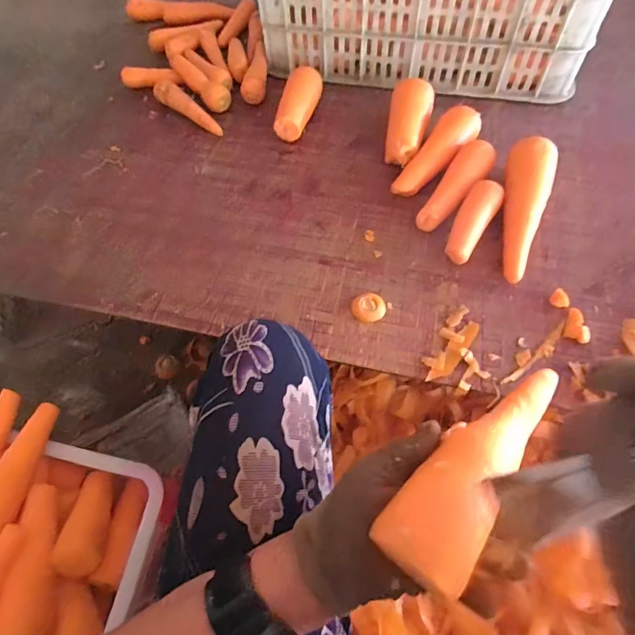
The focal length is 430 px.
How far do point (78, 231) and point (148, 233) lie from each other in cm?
9.9

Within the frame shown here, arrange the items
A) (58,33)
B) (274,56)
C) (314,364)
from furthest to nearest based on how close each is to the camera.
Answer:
(58,33) > (274,56) > (314,364)

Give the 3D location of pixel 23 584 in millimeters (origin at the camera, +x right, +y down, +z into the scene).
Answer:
(-285, 259, 420)

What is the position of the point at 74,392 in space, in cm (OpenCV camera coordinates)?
(-48.3, 14.9, 85.9)

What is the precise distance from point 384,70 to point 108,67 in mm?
492

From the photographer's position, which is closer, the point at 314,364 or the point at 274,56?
the point at 314,364

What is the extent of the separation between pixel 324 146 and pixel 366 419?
406 millimetres

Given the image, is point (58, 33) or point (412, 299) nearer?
point (412, 299)

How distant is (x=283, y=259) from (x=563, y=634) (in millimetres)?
488

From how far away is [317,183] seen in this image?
2.001 ft

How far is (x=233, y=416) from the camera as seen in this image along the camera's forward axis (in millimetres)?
352

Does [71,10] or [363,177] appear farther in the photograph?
[71,10]

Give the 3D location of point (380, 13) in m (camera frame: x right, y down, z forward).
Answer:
(0.092, -0.442, 0.630)

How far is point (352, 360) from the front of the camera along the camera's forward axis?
47.5 centimetres

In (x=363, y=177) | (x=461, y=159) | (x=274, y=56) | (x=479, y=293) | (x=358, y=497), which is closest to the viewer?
(x=358, y=497)

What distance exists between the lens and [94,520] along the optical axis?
0.48 meters

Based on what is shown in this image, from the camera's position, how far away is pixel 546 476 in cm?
23.4

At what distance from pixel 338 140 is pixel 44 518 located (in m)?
0.62

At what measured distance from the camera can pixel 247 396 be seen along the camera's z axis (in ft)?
1.17

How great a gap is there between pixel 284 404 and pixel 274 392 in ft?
0.04

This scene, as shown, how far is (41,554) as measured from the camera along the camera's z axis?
437 mm

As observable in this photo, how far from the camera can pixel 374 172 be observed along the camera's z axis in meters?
0.62

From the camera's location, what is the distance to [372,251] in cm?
54.5
